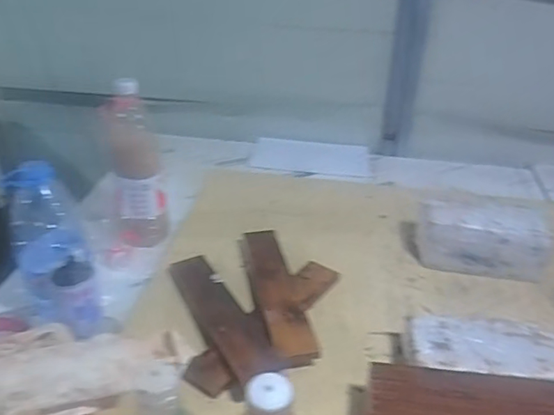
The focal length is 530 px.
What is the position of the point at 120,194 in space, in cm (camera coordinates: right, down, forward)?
(-28.5, -2.4, 97.0)

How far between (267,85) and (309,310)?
819 millimetres

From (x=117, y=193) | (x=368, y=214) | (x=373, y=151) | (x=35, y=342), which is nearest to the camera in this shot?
(x=35, y=342)

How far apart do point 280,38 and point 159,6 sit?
0.335 meters

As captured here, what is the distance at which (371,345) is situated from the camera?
77.0 cm

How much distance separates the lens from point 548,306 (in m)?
0.869

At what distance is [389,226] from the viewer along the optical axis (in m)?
1.065

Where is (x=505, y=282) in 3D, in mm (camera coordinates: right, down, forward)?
(403, 132, 922)

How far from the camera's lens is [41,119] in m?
1.461

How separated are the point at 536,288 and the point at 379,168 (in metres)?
0.535

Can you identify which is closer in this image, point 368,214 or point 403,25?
point 368,214

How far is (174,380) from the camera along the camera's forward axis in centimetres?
46.2

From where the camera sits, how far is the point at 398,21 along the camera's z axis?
4.099 feet

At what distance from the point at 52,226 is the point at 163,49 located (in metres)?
0.807

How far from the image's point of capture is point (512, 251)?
91.0 cm

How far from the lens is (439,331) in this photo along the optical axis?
723 millimetres

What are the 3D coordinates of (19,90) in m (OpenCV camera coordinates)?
(-0.687, -0.314, 1.424)

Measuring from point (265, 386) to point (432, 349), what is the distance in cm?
33.7

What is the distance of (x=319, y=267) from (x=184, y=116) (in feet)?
2.281

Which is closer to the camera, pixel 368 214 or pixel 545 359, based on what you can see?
pixel 545 359

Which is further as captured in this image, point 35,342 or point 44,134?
point 44,134

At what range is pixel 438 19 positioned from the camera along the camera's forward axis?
2.218 metres

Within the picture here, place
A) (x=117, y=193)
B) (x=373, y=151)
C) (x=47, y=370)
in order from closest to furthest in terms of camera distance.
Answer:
(x=47, y=370), (x=117, y=193), (x=373, y=151)
